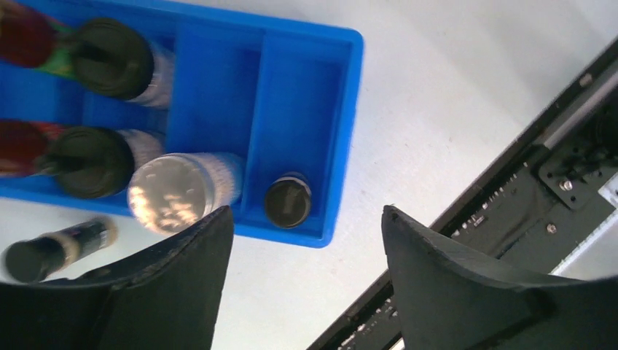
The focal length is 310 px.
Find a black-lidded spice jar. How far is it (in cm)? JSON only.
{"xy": [39, 257], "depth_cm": 27.4}
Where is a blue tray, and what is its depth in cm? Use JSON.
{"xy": [262, 107], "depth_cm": 32.4}
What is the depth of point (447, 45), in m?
0.354
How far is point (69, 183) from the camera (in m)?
0.256
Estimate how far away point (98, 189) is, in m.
0.257
